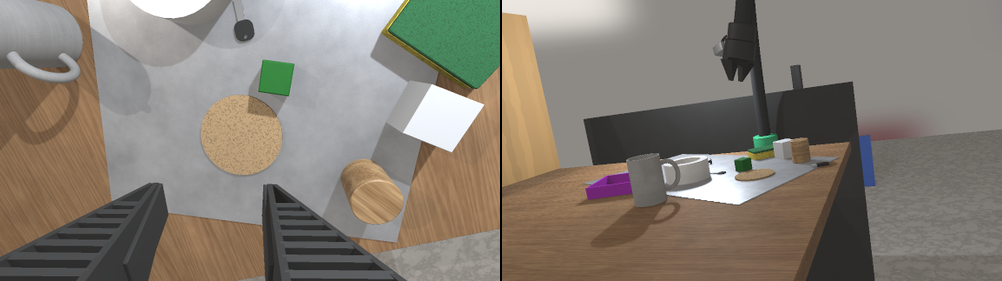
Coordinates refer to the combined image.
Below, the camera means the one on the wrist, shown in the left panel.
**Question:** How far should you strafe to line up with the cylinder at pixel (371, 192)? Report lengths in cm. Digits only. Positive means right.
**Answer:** 13

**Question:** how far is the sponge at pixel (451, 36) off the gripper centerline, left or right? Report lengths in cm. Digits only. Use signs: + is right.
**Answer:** 19

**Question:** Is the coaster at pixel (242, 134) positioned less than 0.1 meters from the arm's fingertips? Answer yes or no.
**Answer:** No

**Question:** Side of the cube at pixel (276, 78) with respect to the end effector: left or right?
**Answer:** right

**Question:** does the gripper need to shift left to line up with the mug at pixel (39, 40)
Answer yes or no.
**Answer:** Yes

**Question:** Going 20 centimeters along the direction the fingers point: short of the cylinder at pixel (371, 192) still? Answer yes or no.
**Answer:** No

